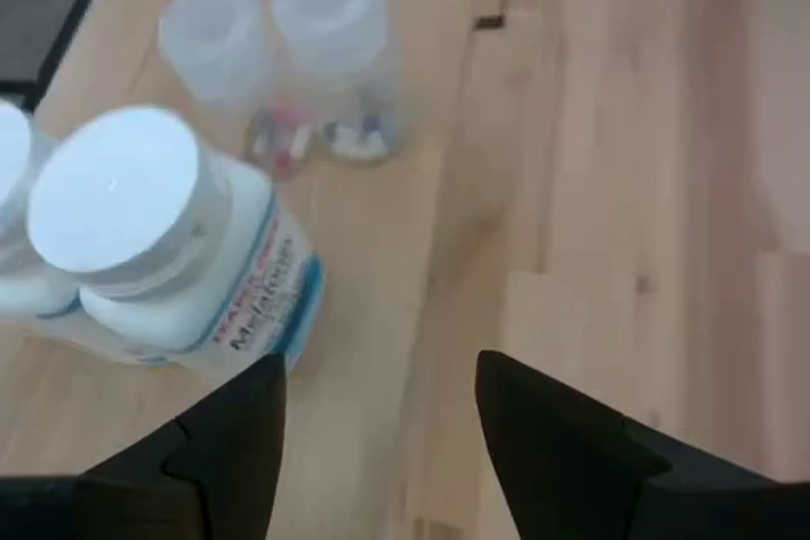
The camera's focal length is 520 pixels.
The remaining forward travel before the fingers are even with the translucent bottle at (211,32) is 77 millimeters.
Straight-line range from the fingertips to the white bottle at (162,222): 54 millimeters.
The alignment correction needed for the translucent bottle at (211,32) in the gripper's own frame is 47 millimeters left and 75 millimeters up.
